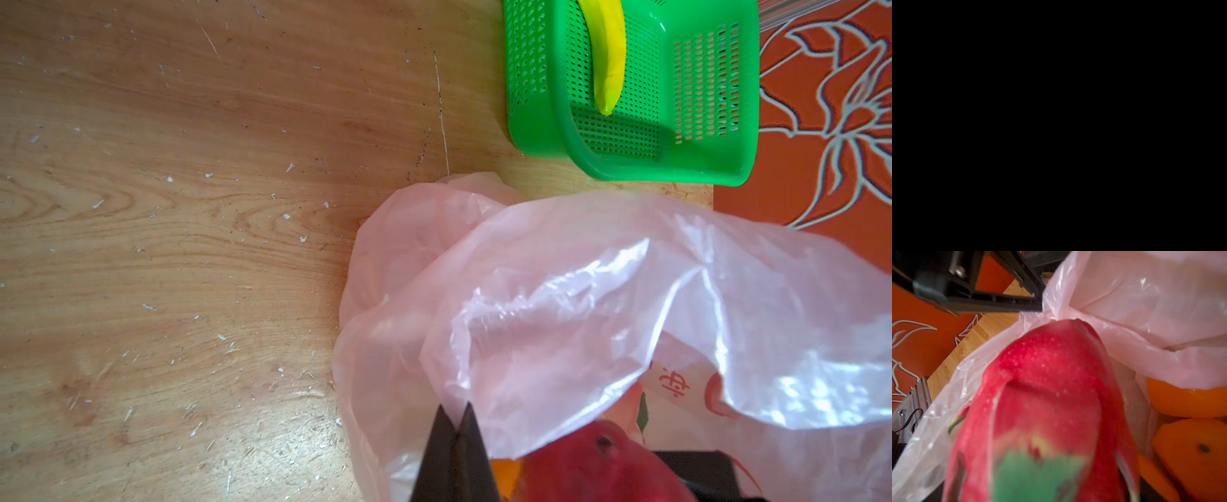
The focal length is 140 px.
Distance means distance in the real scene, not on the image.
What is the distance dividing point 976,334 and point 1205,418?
57.7 centimetres

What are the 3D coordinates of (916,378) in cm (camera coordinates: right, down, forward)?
(-55.0, 0.8, 48.5)

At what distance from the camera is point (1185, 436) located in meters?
0.145

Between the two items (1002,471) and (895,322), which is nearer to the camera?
(1002,471)

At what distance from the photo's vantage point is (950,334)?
1.643 ft

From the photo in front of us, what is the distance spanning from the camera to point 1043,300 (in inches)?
4.68

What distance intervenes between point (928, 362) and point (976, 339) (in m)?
0.228

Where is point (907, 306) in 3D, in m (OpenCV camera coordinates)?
(-0.473, -0.204, 0.384)

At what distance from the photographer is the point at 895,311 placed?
372 millimetres

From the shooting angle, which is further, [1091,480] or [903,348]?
[903,348]

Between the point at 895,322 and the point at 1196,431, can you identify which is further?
the point at 895,322

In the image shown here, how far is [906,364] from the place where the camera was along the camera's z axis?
1.470 feet

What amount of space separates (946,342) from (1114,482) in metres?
0.663

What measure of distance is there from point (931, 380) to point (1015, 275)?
56.1 cm

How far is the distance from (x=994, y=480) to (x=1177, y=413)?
16.7cm

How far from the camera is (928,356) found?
48.4 cm

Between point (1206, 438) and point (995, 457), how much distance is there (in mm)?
176

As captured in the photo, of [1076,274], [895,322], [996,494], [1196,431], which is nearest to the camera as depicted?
[996,494]

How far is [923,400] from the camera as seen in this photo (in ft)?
1.421

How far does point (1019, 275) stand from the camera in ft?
0.386

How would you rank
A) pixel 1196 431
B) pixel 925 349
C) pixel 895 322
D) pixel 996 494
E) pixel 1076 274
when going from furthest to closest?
pixel 925 349
pixel 895 322
pixel 1196 431
pixel 1076 274
pixel 996 494

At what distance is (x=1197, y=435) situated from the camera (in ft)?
0.462

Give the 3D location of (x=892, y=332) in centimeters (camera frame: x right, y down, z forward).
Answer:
(-52.6, -12.9, 38.5)
